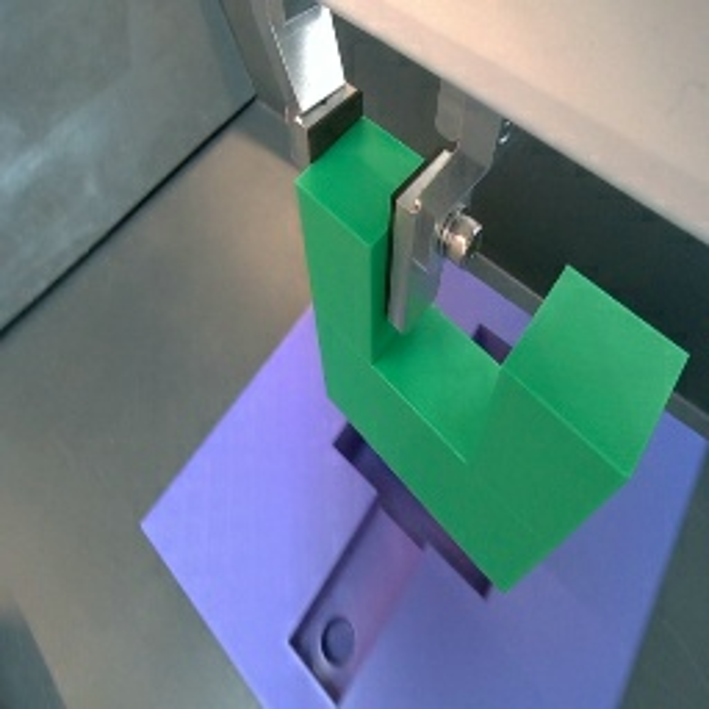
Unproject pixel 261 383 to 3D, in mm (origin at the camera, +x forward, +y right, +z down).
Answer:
(279, -55, 14)

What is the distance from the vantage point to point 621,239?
0.924 feet

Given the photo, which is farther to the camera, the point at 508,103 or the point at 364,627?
the point at 364,627

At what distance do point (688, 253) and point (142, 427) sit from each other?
0.381m

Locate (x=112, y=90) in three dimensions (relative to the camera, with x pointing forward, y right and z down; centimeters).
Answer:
(41.8, -22.9, -19.4)

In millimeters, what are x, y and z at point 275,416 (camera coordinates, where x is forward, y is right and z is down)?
(268, -44, 29)

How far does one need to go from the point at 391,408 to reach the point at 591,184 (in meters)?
0.207

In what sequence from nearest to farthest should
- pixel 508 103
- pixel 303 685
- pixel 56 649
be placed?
pixel 508 103 → pixel 303 685 → pixel 56 649

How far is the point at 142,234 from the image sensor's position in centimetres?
41.7

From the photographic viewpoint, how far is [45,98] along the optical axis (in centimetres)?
39.3

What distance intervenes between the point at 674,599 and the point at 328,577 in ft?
0.690

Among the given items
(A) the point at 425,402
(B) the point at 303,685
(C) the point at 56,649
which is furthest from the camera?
(C) the point at 56,649

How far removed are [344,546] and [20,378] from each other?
12.16 inches

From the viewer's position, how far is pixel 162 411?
0.338m

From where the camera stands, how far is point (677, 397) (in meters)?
0.305

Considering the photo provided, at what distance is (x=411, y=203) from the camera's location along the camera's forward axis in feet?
0.363

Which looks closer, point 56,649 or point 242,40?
point 56,649

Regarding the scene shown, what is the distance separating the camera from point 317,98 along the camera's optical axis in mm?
128

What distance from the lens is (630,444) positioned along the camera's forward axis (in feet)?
0.298

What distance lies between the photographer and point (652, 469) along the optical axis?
0.236 meters

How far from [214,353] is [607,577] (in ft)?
0.954

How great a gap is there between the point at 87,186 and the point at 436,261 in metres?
0.407

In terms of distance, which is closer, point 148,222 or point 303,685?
point 303,685
